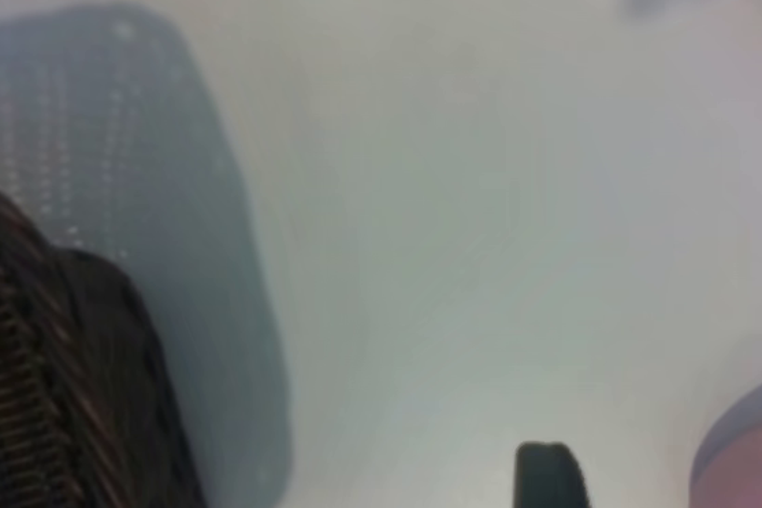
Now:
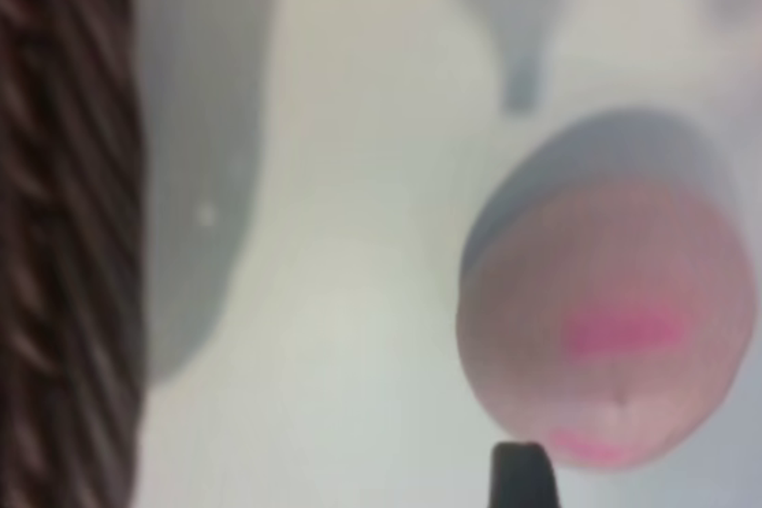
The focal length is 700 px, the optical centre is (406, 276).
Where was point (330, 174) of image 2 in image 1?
[606, 371]
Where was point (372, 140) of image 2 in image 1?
[636, 352]
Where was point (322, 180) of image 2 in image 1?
[601, 374]
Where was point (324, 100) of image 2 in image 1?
[608, 327]
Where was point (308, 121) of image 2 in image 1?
[596, 338]
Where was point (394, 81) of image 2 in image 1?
[654, 319]
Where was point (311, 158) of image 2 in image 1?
[595, 360]
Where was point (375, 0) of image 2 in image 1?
[646, 274]
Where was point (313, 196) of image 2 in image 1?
[594, 383]
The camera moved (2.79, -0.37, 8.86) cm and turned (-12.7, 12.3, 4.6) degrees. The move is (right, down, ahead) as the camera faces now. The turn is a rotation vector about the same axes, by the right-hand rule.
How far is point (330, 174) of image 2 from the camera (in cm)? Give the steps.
Same point in image 1: (606, 371)
Lens distortion: small
With the camera's turn undone = (606, 371) rotated by (12.7, -12.3, -4.6) degrees = (450, 204)
Shift in x = 450 - 330 = 120 px
Pixels from centre = 450 - 406 = 44 px
Depth = (focal length * move right - pixels from centre * move ahead) / shift = (700 * 2.79 - 44 * 8.86) / 120 = (1953 - 389.84) / 120 = 1563.16 / 120 = 13.0 cm
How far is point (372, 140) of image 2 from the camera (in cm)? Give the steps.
Same point in image 1: (636, 352)
Lens distortion: small
With the camera's turn undone = (636, 352) rotated by (12.7, -12.3, -4.6) degrees = (477, 184)
Shift in x = 477 - 372 = 105 px
Pixels from centre = 477 - 406 = 71 px
Depth = (focal length * move right - pixels from centre * move ahead) / shift = (700 * 2.79 - 71 * 8.86) / 105 = (1953 - 629.06) / 105 = 1323.94 / 105 = 12.6 cm
